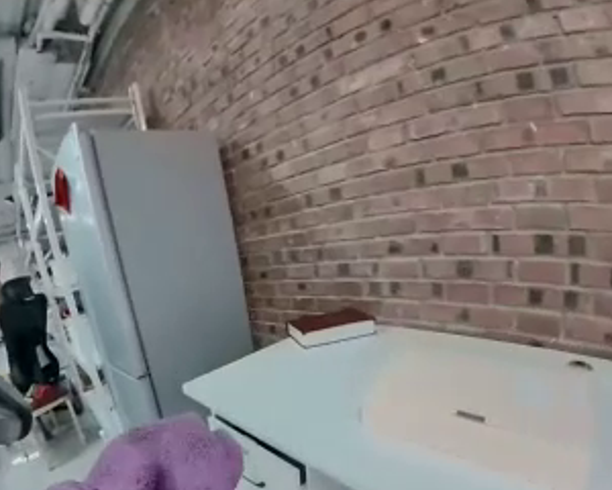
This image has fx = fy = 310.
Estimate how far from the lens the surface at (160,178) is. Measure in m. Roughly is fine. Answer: 1.04m
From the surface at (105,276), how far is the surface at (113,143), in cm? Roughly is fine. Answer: 45cm
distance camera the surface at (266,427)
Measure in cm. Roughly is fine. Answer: 47cm
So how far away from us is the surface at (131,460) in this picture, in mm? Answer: 67mm
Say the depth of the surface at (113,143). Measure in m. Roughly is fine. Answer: 0.91m
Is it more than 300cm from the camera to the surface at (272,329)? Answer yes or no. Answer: No
